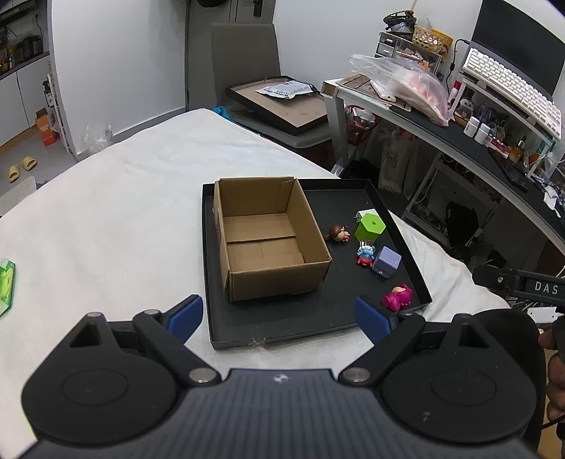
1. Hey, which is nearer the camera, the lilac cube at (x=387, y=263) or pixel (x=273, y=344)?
pixel (x=273, y=344)
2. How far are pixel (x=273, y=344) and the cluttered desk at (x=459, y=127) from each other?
73.1 cm
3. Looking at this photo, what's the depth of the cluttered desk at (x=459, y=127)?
57.3 cm
